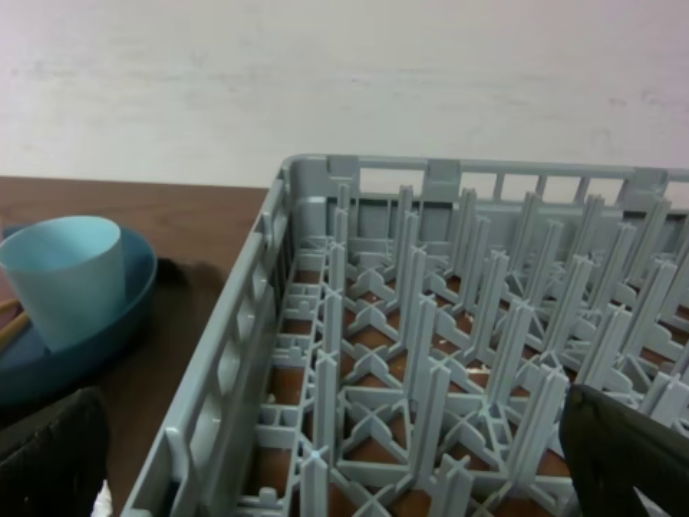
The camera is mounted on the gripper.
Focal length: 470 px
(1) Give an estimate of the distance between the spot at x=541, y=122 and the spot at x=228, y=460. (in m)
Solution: 0.503 m.
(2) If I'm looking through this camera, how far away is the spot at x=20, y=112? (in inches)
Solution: 22.9 in.
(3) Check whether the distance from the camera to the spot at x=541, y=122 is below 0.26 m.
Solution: Nope.
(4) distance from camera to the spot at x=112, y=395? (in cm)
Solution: 30.6 cm.
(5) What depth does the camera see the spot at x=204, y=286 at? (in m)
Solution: 0.418 m.
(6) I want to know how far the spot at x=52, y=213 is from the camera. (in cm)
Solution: 53.7 cm.
